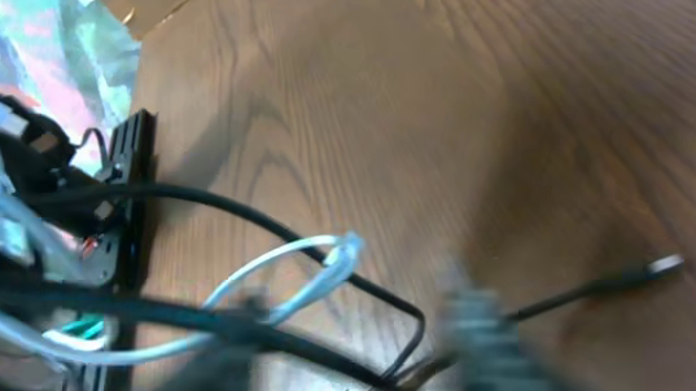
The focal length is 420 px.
The spot at <66, 222> vs the spot at <642, 154>: is the first one farther from the camera?
=> yes
The spot at <563, 216> and the spot at <657, 36>: distance?
=> 15.4cm
what is distance of the spot at <328, 143> to the camera
=> 39.6cm
